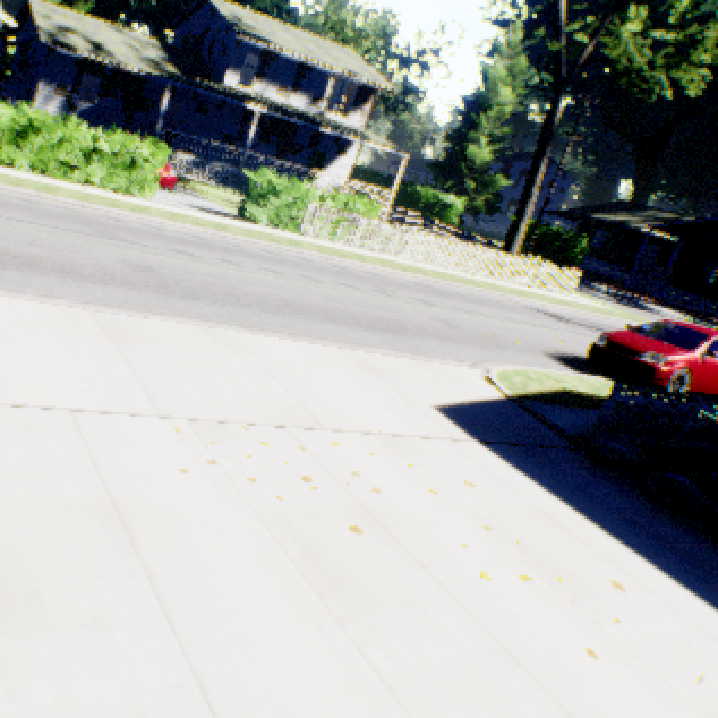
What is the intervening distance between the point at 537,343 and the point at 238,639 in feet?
53.5

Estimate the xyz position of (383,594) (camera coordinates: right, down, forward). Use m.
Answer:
(0.14, 1.78, 5.84)

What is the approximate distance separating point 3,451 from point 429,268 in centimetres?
2375

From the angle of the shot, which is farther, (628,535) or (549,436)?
(549,436)

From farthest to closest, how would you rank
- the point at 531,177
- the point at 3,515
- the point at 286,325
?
the point at 531,177
the point at 286,325
the point at 3,515

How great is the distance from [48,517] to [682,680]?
16.4 feet

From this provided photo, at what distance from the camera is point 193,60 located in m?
41.6

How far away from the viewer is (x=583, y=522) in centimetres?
883

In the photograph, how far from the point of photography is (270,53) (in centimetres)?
4055

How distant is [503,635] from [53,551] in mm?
3427

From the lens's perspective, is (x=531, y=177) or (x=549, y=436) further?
(x=531, y=177)

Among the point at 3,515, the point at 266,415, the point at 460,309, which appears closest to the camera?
the point at 3,515

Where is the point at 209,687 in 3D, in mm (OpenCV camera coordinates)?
(-880, 1864, 4216)

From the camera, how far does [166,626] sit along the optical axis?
453 centimetres

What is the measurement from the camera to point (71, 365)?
302 inches

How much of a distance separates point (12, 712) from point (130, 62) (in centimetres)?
3817

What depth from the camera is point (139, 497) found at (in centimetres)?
578

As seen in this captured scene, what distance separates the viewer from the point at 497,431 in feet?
36.1

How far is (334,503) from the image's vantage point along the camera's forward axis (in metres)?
6.97

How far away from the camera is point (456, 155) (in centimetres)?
6903

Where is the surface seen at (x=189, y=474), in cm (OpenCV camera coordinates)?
(-155, 103, 645)

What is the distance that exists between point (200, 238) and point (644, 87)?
2334cm

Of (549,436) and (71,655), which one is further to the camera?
(549,436)
